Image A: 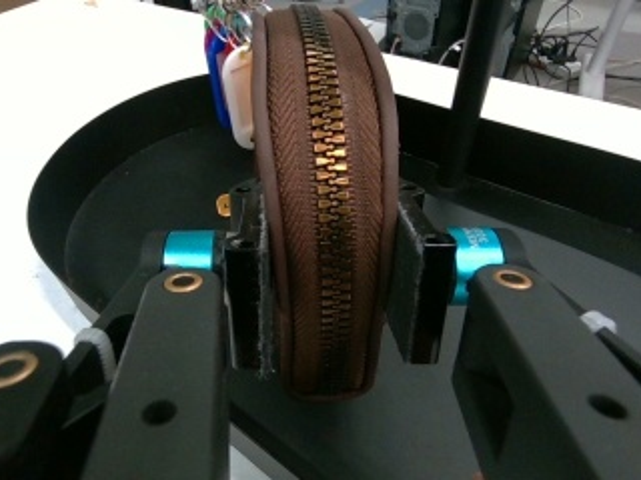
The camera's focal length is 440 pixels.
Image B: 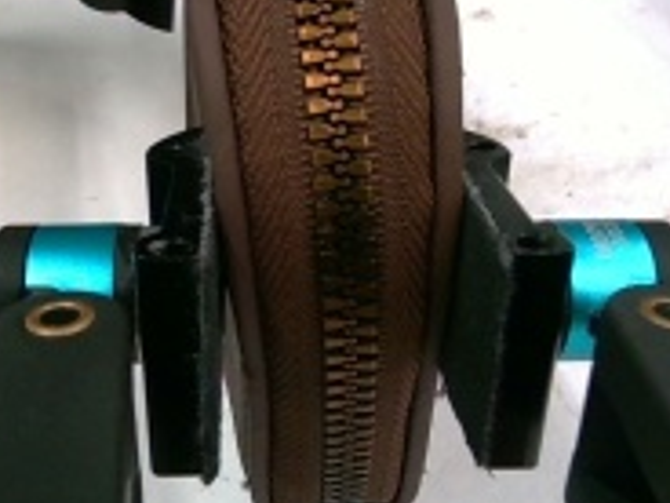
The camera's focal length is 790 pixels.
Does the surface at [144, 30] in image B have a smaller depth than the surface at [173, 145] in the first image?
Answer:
No.
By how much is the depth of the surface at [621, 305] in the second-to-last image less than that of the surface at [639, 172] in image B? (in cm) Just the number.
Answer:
9.1
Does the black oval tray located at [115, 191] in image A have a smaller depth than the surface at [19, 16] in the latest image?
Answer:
Yes.
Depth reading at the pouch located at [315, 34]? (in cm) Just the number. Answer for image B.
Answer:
8.5
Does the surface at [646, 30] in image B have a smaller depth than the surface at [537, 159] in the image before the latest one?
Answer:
No.
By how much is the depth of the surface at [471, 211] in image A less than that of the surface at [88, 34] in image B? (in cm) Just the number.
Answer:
15.0
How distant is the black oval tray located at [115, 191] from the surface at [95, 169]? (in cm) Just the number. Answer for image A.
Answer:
1.4
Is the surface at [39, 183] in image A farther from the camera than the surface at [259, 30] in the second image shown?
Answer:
Yes.
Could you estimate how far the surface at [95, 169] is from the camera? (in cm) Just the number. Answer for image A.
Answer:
20.4
